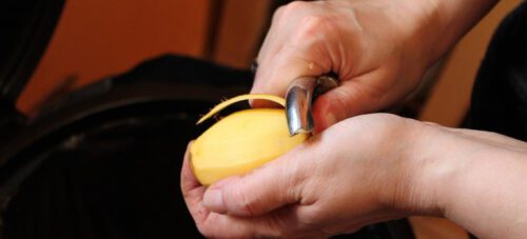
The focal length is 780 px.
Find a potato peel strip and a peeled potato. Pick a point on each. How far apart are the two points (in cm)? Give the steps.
Potato peel strip: at (241, 99), depth ~ 53.7 cm
Peeled potato: at (241, 141), depth ~ 51.7 cm
Gap in the image plane ~ 2.8 cm
Depth gap = 53.7 - 51.7 = 2.0 cm
Distance = sqrt(gap in the image plane**2 + depth gap**2) = sqrt(2.8**2 + 2.0**2) = 3.4 cm
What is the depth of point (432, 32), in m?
0.603
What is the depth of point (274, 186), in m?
0.487
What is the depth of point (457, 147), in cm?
46.4
